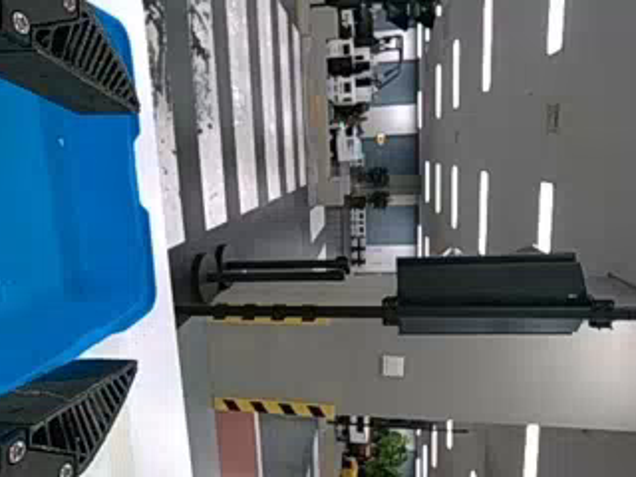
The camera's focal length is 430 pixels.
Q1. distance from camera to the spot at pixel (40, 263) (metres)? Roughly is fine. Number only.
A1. 0.4

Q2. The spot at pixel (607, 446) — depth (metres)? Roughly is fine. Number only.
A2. 3.1

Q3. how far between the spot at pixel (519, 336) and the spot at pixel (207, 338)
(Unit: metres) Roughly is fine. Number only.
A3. 1.8

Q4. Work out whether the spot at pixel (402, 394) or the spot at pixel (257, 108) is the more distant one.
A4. spot at pixel (257, 108)

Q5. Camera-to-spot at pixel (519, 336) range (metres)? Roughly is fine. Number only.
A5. 2.5

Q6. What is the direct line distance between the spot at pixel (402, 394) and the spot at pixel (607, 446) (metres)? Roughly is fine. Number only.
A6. 1.7

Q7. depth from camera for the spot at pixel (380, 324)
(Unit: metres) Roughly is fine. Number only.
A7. 2.6

